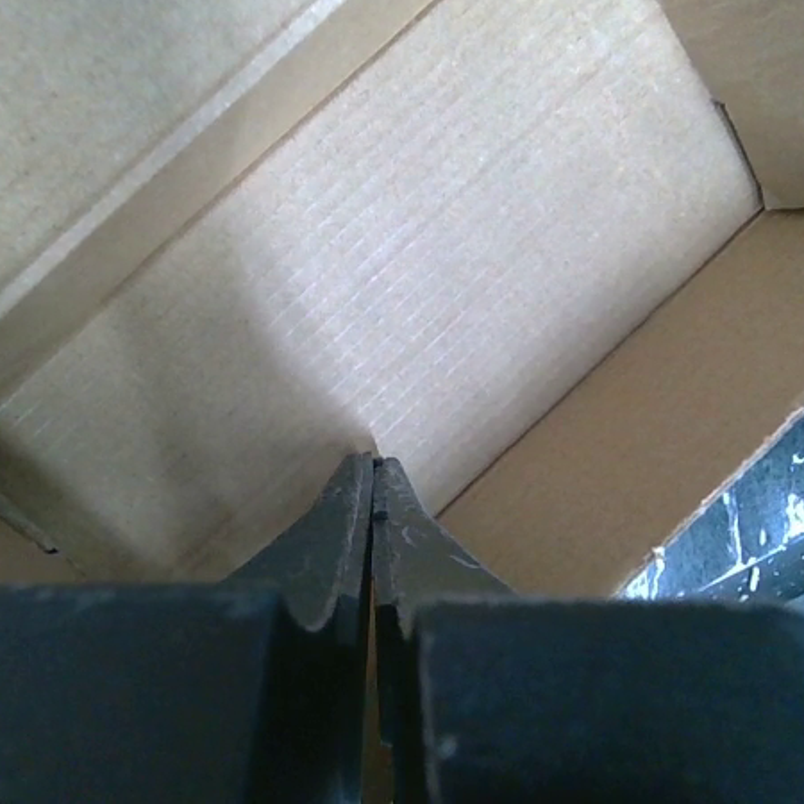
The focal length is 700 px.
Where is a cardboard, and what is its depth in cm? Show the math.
Position in the image: (454, 240)
Endpoints: (92, 572), (674, 37)
Apparent size = √((674 - 92)² + (572 - 37)²) = 791 px
Actual size ≈ 16.6 cm
Depth = focal length · actual size / apparent size = 700 · 16.6 / 791 = 14.7 cm
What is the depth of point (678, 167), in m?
0.156
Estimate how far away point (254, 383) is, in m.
0.142
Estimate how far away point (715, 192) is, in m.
0.161
